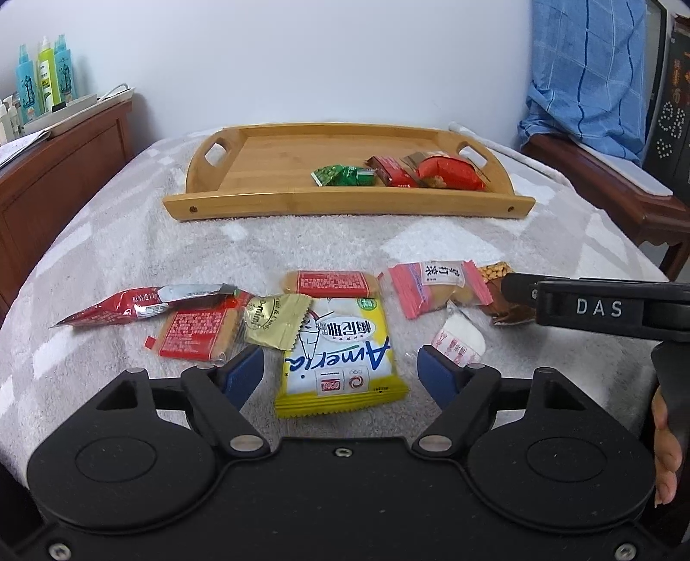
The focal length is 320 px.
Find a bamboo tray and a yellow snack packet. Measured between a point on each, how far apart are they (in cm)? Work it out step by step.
Bamboo tray: pixel (349, 203), depth ≈ 28.9 cm
Yellow snack packet: pixel (339, 350), depth ≈ 18.1 cm
Difference in the image plane ≈ 10.7 cm
Depth difference = 28.9 - 18.1 = 10.8 cm
Distance = √(difference in the image plane² + depth difference²) = √(10.7² + 10.8²) = 15.2 cm
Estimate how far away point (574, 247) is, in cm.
29.5
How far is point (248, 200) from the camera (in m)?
0.28
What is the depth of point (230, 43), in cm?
52.9
